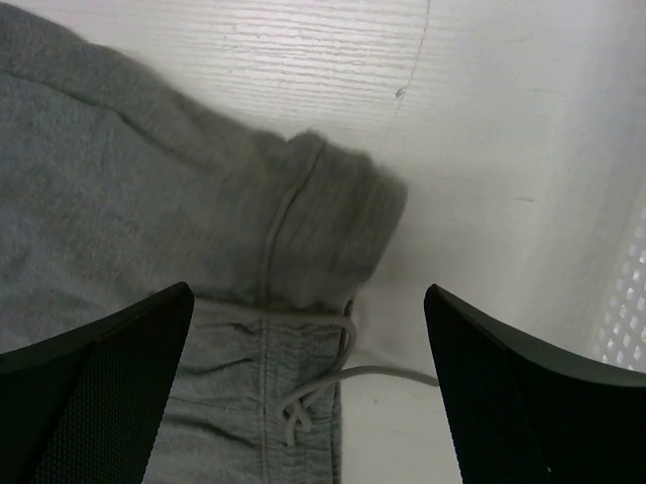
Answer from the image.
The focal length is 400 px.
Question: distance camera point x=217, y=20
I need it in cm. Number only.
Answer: 21.4

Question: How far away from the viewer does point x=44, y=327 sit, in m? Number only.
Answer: 0.273

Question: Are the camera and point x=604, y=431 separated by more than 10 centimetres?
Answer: Nope

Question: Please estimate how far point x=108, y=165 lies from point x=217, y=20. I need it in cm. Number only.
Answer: 10.8

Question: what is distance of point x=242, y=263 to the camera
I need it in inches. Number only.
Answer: 9.9

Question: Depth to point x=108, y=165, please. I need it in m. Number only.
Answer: 0.241

